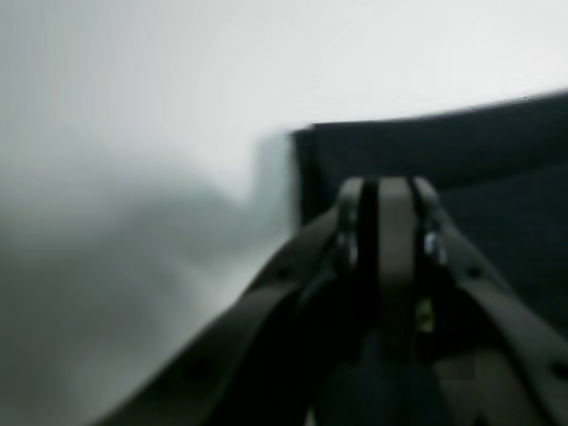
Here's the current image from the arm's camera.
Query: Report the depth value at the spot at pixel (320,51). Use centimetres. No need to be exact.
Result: 22 cm
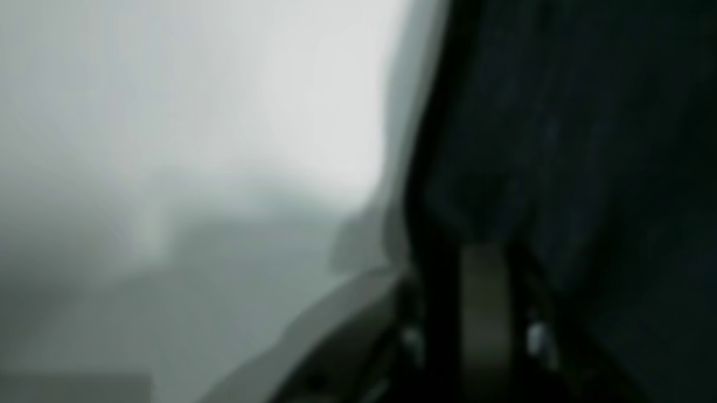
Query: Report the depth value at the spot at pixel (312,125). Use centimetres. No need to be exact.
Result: 14 cm
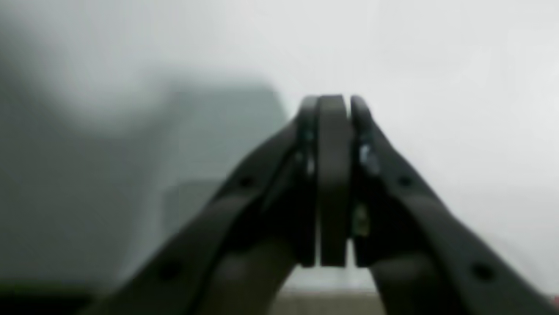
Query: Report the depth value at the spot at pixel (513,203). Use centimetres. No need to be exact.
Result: 14 cm
